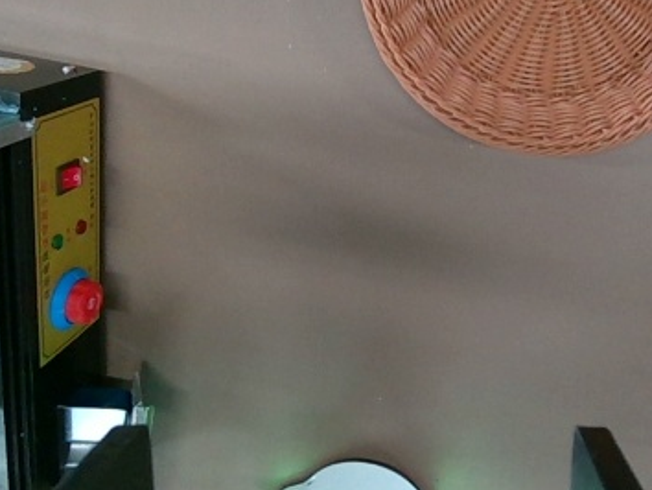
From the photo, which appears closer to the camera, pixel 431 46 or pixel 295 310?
pixel 431 46

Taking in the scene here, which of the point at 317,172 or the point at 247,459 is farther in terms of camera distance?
the point at 247,459

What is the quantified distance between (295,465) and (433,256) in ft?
0.97

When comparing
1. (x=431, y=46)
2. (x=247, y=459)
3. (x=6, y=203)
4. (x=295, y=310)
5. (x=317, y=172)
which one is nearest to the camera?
(x=431, y=46)

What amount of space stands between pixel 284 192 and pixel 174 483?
0.39m

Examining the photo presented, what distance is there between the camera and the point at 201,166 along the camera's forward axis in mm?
687

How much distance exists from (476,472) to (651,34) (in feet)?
1.53

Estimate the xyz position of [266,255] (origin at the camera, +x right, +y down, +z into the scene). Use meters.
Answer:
(-0.056, 0.009, 0.705)

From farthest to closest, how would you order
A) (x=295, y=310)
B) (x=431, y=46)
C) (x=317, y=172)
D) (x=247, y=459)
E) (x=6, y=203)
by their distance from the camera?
(x=247, y=459), (x=295, y=310), (x=317, y=172), (x=6, y=203), (x=431, y=46)

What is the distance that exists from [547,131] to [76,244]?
438mm

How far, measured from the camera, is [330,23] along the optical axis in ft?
1.97

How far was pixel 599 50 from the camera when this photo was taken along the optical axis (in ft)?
1.76

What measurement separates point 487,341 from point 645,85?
28.3 cm

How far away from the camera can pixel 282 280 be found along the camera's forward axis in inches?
28.00

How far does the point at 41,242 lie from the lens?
0.64m

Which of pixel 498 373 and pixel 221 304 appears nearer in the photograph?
pixel 498 373

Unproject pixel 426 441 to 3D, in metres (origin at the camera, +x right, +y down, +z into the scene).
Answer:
(0.105, 0.202, 0.741)

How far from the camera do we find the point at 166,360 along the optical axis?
2.580 ft

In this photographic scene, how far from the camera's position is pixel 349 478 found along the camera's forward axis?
29.11 inches

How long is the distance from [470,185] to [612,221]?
0.13m

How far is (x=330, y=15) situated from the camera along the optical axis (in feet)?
1.96

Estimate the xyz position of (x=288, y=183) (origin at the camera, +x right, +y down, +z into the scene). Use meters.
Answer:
(-0.033, -0.058, 0.670)

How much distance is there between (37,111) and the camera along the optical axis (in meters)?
0.59
